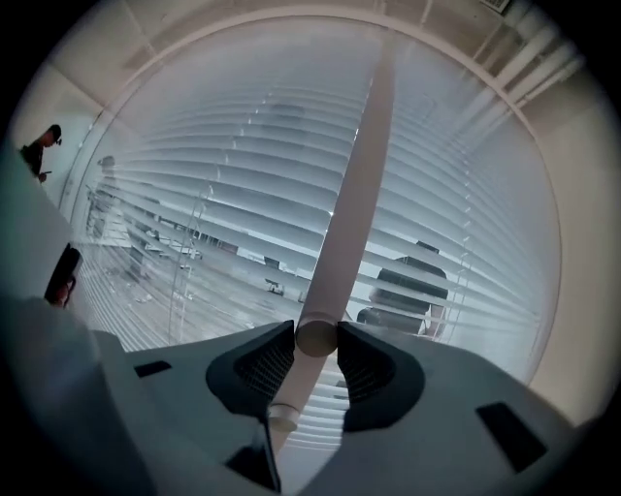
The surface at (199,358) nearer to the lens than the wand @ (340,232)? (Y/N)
Y
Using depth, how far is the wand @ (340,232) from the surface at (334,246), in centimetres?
1.3 cm
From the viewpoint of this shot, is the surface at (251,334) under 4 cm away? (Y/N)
N
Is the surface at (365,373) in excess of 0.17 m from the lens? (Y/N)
N
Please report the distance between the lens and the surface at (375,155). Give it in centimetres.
12.8 cm
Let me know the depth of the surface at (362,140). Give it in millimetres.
129 mm
